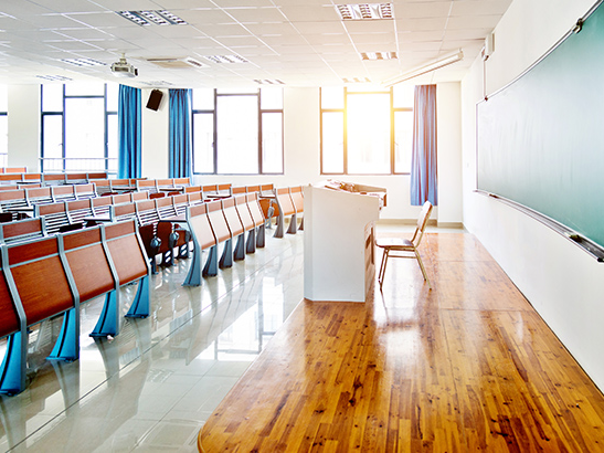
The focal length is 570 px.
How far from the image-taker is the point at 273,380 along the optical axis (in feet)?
10.7

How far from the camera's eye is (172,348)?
390cm

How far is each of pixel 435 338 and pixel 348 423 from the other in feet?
5.14

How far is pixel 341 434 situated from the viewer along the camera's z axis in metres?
2.58

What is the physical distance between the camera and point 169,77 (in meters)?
11.5

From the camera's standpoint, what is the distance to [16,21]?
7.20m

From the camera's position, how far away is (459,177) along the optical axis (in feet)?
39.2

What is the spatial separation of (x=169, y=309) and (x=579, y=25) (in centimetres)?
374

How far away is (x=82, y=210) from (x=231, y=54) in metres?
3.85

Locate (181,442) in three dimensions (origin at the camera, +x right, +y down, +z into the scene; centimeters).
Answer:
(-54, 97, 255)

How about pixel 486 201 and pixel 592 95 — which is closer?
pixel 592 95

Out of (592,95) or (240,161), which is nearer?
(592,95)

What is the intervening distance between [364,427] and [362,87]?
10.8 m

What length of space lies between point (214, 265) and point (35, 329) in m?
2.45

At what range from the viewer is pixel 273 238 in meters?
9.96

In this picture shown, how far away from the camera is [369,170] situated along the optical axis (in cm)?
1291

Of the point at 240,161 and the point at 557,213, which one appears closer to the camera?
the point at 557,213

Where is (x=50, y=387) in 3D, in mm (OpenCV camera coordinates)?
(-1419, 905, 3189)

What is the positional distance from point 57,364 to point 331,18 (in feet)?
16.6

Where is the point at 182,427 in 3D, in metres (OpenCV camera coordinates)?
(-0.57, 0.96, 2.71)

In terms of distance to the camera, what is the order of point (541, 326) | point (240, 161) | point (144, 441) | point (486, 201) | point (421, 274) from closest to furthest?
point (144, 441) → point (541, 326) → point (421, 274) → point (486, 201) → point (240, 161)

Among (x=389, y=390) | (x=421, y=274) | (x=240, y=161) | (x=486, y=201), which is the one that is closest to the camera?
(x=389, y=390)

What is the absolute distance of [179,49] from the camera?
8700 mm
